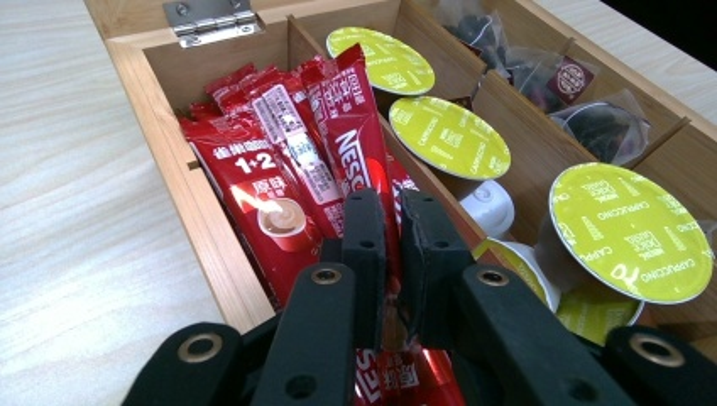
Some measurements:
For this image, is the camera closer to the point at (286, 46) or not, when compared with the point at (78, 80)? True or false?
True.
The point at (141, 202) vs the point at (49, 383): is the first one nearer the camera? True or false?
False.
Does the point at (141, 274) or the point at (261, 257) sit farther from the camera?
point at (141, 274)
